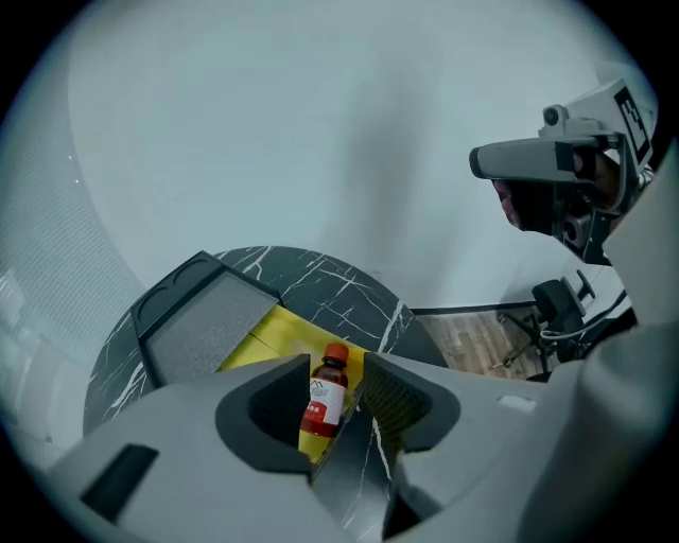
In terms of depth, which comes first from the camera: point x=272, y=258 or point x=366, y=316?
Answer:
point x=366, y=316
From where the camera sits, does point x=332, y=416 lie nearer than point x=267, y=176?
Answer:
yes
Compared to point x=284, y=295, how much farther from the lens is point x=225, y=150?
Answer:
around 12.7 cm
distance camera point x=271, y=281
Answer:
around 33.4 cm
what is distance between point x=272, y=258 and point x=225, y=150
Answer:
around 48.9 cm
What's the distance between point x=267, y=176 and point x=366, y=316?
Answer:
around 59.0 cm
